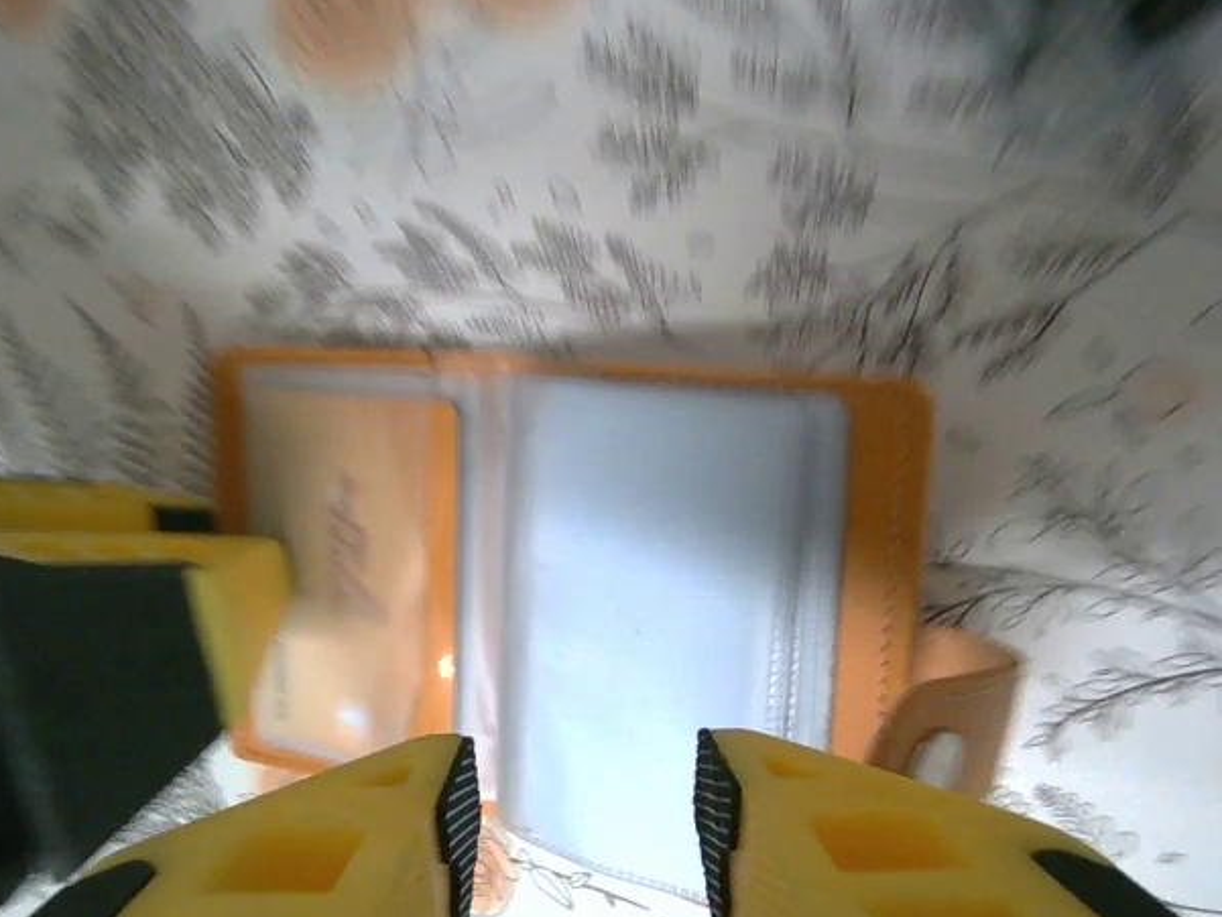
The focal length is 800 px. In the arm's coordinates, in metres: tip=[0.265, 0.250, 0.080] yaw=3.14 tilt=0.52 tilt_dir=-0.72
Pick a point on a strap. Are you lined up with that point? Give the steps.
Strap: at (966, 674)
Going straight down, the gripper lands at: (708, 625)
Gap right in the picture ≈ 0.043 m
Gap up in the picture ≈ -0.007 m
Picture right, in the arm's axes = (cos(yaw), sin(yaw)) = (cos(3.14), sin(3.14)) = (-1.000, 0.002)
Picture up, in the arm's axes = (-sin(yaw), cos(yaw)) = (-0.002, -1.000)
Move = gap right × picture right + gap up × picture up = 0.043 × (-1.000, 0.002) + (-0.007) × (-0.002, -1.000) = (-0.043, 0.007) m
Target = tip + move = (0.265, 0.250) + (-0.043, 0.007) = (0.222, 0.257) m
Length of the move = √((-0.043)² + 0.007²) = 0.044 m
Lined up (within 0.02 m)? 0.044 ≥ 0.02, so no
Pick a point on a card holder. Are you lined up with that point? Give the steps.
Card holder: at (678, 552)
Going straight down, the gripper lands at: (708, 625)
Gap right in the picture ≈ -0.006 m
Gap up in the picture ≈ 0.013 m
Picture right, in the arm's axes = (cos(yaw), sin(yaw)) = (cos(3.14), sin(3.14)) = (-1.000, 0.002)
Picture up, in the arm's axes = (-sin(yaw), cos(yaw)) = (-0.002, -1.000)
Move = gap right × picture right + gap up × picture up = -0.006 × (-1.000, 0.002) + 0.013 × (-0.002, -1.000) = (0.006, -0.013) m
Target = tip + move = (0.265, 0.250) + (0.006, -0.013) = (0.271, 0.237) m
Length of the move = √(0.006² + (-0.013)²) = 0.014 m
Lined up (within 0.02 m)? 0.014 < 0.02, so yes
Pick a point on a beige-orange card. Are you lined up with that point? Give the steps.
Beige-orange card: at (352, 476)
Going straight down, the gripper lands at: (708, 625)
Gap right in the picture ≈ -0.085 m
Gap up in the picture ≈ 0.024 m
Picture right, in the arm's axes = (cos(yaw), sin(yaw)) = (cos(3.14), sin(3.14)) = (-1.000, 0.002)
Picture up, in the arm's axes = (-sin(yaw), cos(yaw)) = (-0.002, -1.000)
Move = gap right × picture right + gap up × picture up = -0.085 × (-1.000, 0.002) + 0.024 × (-0.002, -1.000) = (0.085, -0.024) m
Target = tip + move = (0.265, 0.250) + (0.085, -0.024) = (0.350, 0.226) m
Length of the move = √(0.085² + (-0.024)²) = 0.088 m
Lined up (within 0.02 m)? 0.088 ≥ 0.02, so no
